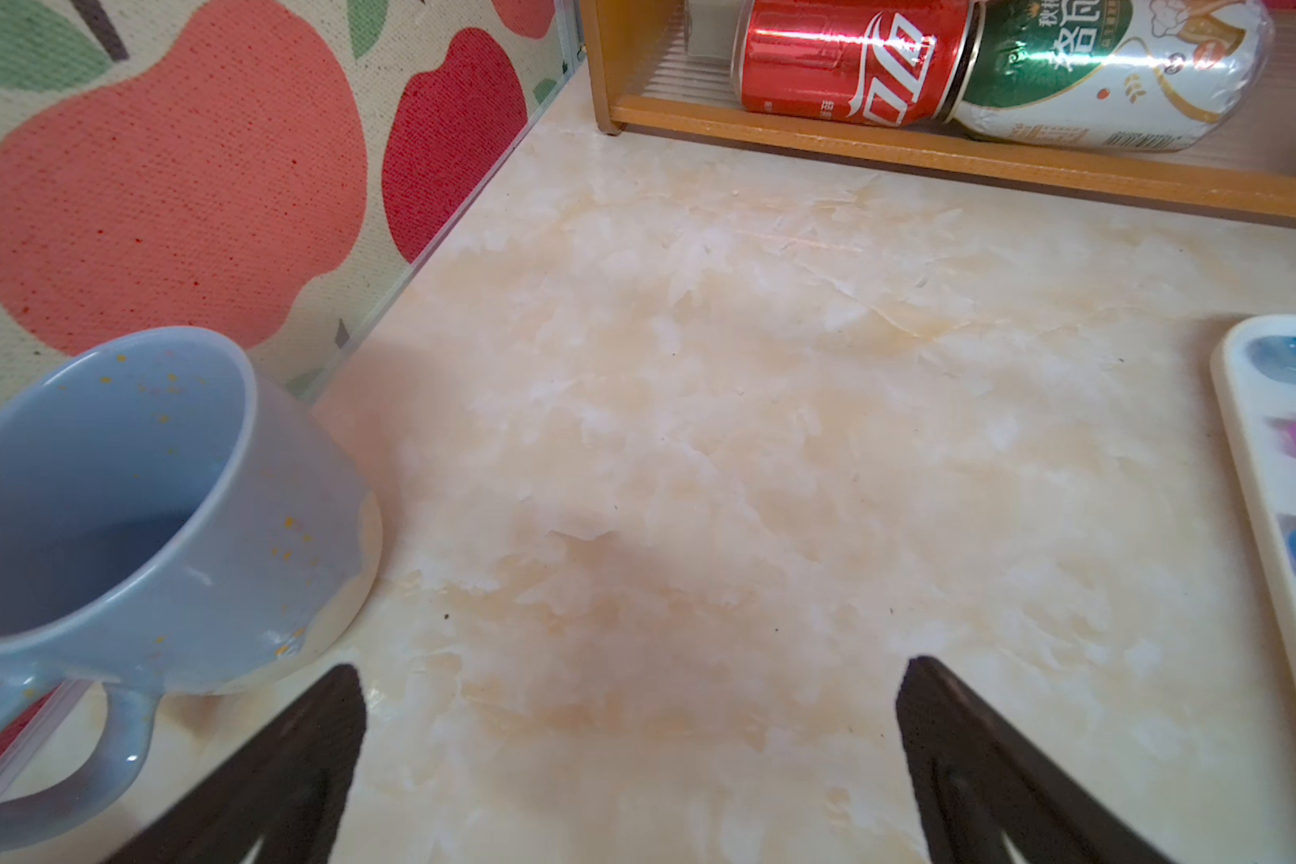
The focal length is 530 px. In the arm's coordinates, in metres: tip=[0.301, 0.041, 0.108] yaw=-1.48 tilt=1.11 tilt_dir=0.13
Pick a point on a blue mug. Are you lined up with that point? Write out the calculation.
Blue mug: at (120, 497)
Where the gripper would land if lowered vertically: (649, 738)
Error right in the picture ~ -0.181 m
Error up in the picture ~ 0.066 m
Picture right, in the arm's axes = (cos(yaw), sin(yaw)) = (cos(-1.48), sin(-1.48)) = (0.091, -0.996)
Picture up, in the arm's axes = (-sin(yaw), cos(yaw)) = (0.996, 0.091)
Move = error right * picture right + error up * picture up = -0.181 * (0.091, -0.996) + 0.066 * (0.996, 0.091) = (0.049, 0.186) m
New position = tip + move = (0.301, 0.041) + (0.049, 0.186) = (0.350, 0.227) m
Distance to move = sqrt(0.049**2 + 0.186**2) = 0.192 m
Lined up (within 0.02 m)? 0.192 >= 0.02, so no
